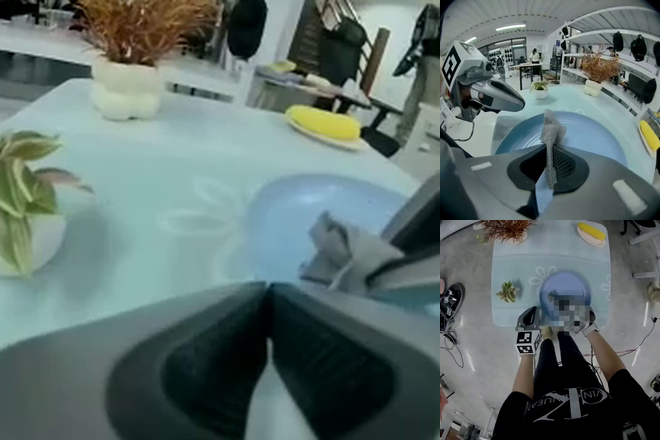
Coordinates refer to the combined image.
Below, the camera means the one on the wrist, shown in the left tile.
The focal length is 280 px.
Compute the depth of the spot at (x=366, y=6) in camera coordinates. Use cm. 397 cm
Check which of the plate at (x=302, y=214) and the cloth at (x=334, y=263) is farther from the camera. the plate
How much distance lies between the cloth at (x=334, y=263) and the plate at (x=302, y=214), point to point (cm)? 11 cm
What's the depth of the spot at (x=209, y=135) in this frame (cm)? 41 cm
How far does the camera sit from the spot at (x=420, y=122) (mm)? 1144 mm
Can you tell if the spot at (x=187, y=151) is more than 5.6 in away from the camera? yes
